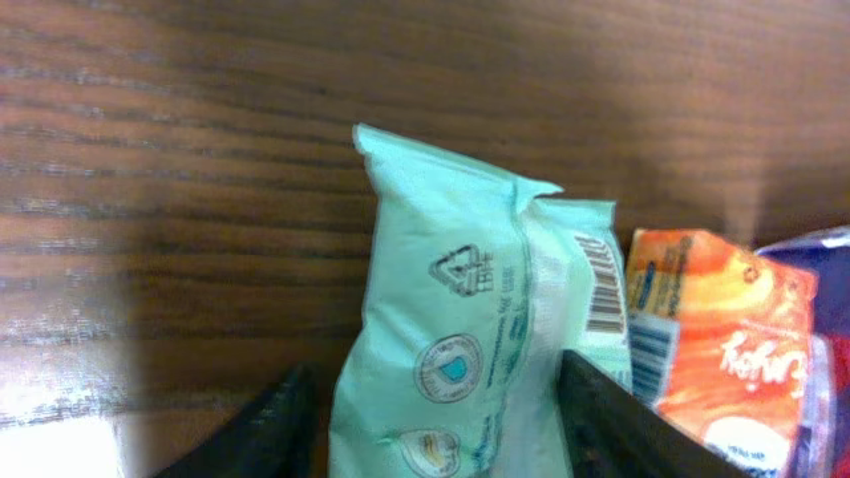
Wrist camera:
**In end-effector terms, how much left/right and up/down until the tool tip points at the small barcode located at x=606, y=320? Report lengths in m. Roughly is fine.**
0.04 m right; 0.01 m up

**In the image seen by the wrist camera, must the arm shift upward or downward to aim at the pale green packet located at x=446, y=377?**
up

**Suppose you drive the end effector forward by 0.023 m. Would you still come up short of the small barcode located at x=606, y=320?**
no

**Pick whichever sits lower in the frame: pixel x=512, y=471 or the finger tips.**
pixel x=512, y=471

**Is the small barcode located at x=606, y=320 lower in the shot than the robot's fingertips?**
no

